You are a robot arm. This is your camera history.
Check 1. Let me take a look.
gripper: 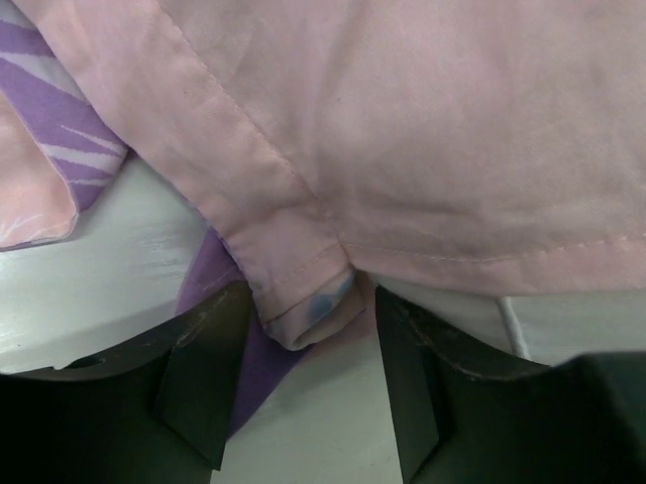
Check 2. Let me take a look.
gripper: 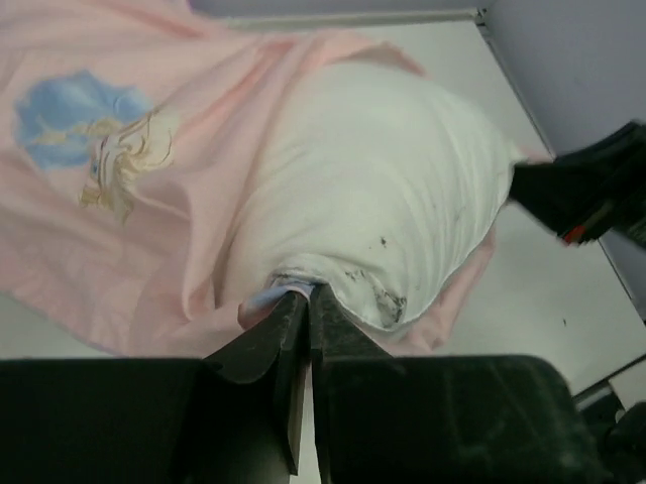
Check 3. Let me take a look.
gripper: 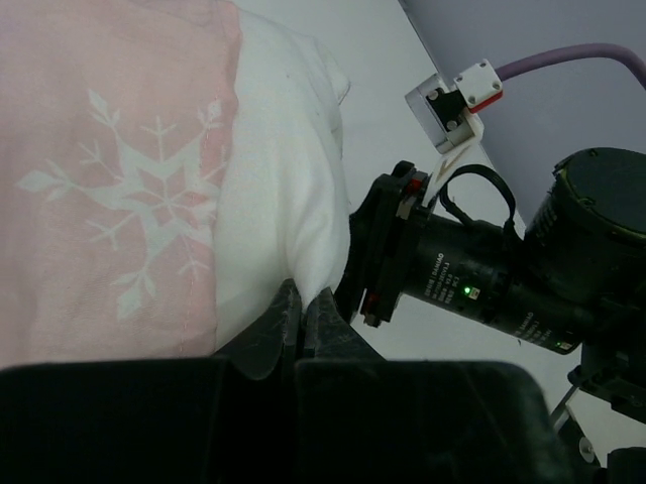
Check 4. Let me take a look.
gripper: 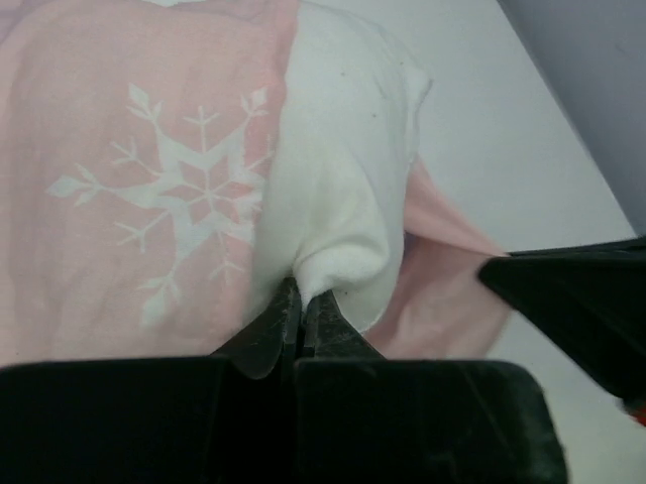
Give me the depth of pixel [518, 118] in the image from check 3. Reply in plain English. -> From where the picture was taken, pixel [518, 118] in the image from check 3 is about 63.3 cm away.
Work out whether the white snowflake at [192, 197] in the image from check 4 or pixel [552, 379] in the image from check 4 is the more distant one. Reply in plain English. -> Of the white snowflake at [192, 197] in the image from check 4 and pixel [552, 379] in the image from check 4, the more distant from the viewpoint is pixel [552, 379] in the image from check 4.
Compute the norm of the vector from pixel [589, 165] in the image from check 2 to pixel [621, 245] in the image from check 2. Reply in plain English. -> Measured point to point, pixel [589, 165] in the image from check 2 and pixel [621, 245] in the image from check 2 are 49.3 cm apart.
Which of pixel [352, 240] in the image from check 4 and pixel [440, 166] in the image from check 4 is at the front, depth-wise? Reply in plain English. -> Looking at pixel [352, 240] in the image from check 4 and pixel [440, 166] in the image from check 4, what sits nearer the lens is pixel [352, 240] in the image from check 4.
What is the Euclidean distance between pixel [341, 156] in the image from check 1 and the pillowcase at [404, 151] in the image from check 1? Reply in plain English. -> distance from pixel [341, 156] in the image from check 1 to the pillowcase at [404, 151] in the image from check 1 is roughly 1.6 cm
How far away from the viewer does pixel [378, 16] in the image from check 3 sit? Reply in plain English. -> The camera depth at pixel [378, 16] in the image from check 3 is 63.7 cm.
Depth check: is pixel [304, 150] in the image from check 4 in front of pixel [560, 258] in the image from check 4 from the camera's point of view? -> yes
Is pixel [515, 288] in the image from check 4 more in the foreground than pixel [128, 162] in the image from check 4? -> no
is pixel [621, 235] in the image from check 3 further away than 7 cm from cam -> yes
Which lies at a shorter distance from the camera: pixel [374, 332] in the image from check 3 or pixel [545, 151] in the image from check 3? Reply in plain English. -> Depth-wise, of pixel [374, 332] in the image from check 3 and pixel [545, 151] in the image from check 3, the nearer is pixel [374, 332] in the image from check 3.
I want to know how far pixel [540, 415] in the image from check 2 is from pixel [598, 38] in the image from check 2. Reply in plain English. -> The distance from pixel [540, 415] in the image from check 2 to pixel [598, 38] in the image from check 2 is 84.8 cm.
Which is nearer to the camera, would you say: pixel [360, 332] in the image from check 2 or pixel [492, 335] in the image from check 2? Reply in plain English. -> Comparing pixel [360, 332] in the image from check 2 with pixel [492, 335] in the image from check 2, the nearer to the camera is pixel [360, 332] in the image from check 2.
